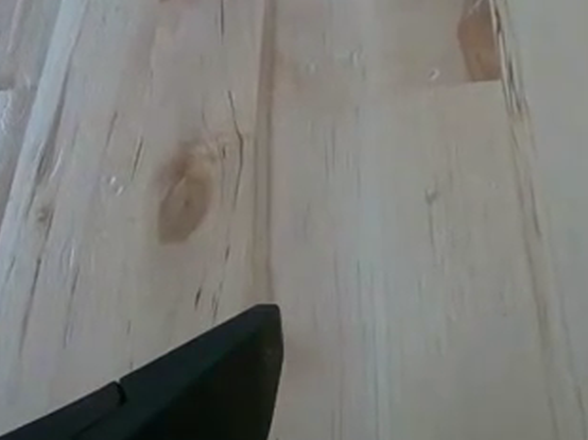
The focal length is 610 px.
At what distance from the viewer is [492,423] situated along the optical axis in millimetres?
156

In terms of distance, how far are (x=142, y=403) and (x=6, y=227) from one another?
0.581ft

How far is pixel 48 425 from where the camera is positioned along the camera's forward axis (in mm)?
71

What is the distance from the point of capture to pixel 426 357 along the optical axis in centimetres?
17.0

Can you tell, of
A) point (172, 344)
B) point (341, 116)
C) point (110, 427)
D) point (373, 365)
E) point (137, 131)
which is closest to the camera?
point (110, 427)

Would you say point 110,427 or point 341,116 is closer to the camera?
point 110,427

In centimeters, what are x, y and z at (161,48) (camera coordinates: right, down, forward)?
(-5.0, -6.7, 25.5)

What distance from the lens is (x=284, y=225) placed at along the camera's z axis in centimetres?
20.3

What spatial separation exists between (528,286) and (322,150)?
0.275 ft

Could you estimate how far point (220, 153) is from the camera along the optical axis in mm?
223

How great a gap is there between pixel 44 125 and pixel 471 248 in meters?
0.166

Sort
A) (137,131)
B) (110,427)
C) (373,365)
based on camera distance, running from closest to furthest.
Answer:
(110,427)
(373,365)
(137,131)

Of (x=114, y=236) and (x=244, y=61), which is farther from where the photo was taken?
(x=244, y=61)

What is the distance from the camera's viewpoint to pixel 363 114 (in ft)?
0.705

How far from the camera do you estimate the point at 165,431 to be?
0.232 ft

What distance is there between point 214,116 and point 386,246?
8.4cm

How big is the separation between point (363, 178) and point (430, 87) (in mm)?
42

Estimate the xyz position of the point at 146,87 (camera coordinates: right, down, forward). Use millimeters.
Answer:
(-54, -50, 246)

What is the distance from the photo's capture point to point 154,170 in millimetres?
227

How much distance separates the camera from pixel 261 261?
0.652 ft

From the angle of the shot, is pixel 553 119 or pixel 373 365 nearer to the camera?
pixel 373 365

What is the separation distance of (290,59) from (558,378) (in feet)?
0.489

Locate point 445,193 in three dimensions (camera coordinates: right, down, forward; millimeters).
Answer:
(49, -9, 192)
